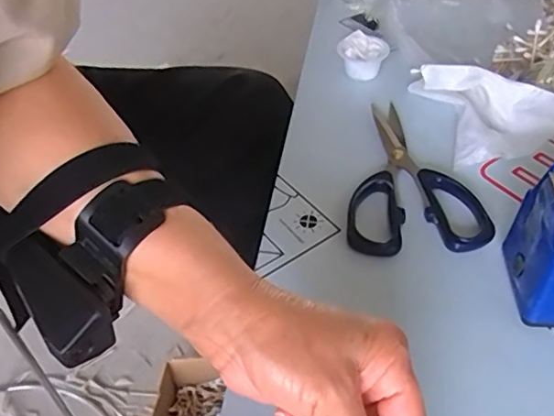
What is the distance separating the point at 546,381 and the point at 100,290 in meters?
0.273

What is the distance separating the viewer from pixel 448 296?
1.310 feet

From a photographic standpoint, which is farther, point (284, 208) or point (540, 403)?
point (284, 208)

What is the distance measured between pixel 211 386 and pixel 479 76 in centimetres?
56.7

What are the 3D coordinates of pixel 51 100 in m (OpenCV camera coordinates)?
(-0.120, -0.058, 0.305)

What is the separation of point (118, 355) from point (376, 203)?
1.883 ft

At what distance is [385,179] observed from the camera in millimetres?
457

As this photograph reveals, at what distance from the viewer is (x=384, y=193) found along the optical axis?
45.7 centimetres

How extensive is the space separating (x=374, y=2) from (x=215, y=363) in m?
0.551

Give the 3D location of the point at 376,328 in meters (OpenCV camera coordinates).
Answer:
(0.050, 0.060, 0.276)

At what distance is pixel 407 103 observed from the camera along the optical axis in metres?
0.560

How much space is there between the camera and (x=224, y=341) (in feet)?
0.899

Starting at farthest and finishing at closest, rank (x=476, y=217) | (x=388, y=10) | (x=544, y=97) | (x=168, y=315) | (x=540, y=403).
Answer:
(x=388, y=10) → (x=544, y=97) → (x=476, y=217) → (x=540, y=403) → (x=168, y=315)

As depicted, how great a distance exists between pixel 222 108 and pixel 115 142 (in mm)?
205

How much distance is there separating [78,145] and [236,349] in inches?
5.35

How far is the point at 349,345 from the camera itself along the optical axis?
0.868ft

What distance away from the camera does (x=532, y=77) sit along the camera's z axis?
49.7 centimetres

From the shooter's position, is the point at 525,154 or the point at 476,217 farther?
the point at 525,154

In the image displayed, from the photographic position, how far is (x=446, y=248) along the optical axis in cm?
41.9

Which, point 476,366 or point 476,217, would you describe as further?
point 476,217

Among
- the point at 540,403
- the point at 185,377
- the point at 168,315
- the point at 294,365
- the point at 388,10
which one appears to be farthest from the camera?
the point at 185,377

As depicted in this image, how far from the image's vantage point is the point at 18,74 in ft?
0.959

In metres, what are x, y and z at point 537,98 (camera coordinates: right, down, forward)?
(0.234, -0.098, 0.480)
